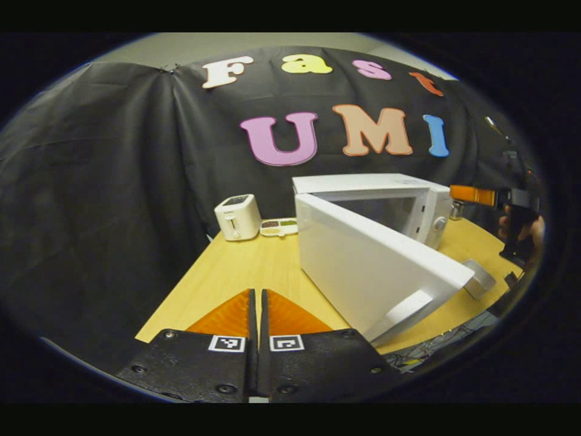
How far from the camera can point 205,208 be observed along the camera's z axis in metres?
0.87

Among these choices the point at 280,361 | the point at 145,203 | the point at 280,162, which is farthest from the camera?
the point at 280,162

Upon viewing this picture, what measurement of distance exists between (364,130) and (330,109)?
0.18m

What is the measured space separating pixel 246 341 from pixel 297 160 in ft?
2.60

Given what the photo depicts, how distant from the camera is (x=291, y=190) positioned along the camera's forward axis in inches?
33.02

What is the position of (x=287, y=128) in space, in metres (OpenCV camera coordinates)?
(0.000, -0.417, 0.723)

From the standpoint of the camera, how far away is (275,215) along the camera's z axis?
89.0cm

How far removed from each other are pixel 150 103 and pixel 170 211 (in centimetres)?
56.7

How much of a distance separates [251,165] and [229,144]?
0.15 m

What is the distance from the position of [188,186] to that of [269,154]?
41.8 cm

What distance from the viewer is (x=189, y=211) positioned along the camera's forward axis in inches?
32.30

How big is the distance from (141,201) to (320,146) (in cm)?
75.3

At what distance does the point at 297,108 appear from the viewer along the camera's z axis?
2.246ft

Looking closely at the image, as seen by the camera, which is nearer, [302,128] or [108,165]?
[108,165]

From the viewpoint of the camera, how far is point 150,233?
1.937ft

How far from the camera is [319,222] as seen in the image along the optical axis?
1.015 feet

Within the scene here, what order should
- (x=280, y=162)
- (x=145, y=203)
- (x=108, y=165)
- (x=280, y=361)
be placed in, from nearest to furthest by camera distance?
(x=280, y=361) → (x=108, y=165) → (x=145, y=203) → (x=280, y=162)

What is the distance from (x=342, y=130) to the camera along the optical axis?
2.381 feet

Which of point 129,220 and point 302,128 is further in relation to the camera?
point 302,128

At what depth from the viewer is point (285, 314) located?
3.86 inches

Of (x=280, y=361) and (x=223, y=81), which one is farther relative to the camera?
(x=223, y=81)

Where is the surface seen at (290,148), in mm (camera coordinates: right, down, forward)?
(10, -327, 760)

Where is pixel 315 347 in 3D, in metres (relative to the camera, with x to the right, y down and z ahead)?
(0.013, 0.060, 0.062)
